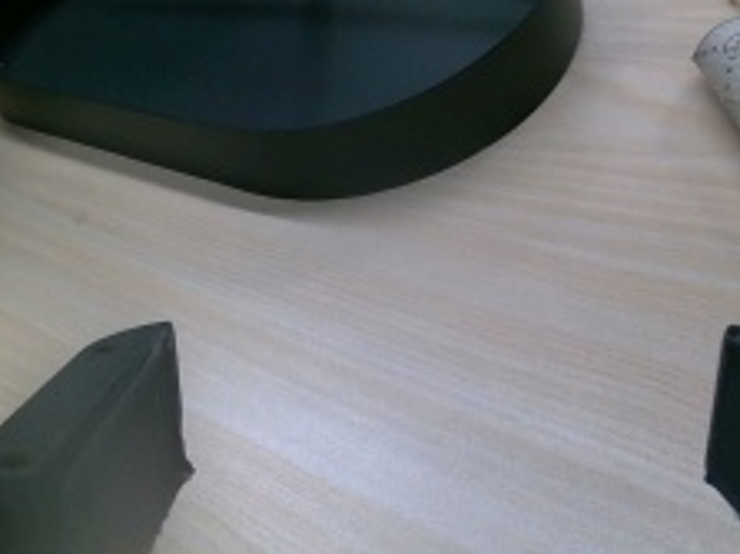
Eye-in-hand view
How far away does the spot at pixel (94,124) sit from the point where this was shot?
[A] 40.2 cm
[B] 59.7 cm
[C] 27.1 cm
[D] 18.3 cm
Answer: C
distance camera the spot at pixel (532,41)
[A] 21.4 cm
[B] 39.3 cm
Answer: A
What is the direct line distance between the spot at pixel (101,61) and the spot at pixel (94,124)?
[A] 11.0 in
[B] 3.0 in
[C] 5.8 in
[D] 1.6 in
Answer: B
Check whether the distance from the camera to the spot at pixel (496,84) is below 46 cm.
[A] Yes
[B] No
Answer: A
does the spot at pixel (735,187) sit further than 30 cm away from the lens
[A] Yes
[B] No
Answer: B
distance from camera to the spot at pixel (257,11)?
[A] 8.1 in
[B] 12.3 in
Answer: B
